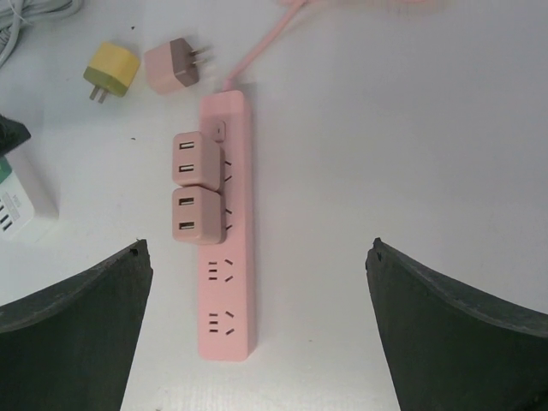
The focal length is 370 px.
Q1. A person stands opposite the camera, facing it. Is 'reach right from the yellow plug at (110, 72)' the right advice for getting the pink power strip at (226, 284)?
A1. No.

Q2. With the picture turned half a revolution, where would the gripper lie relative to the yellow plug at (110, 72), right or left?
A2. Left.

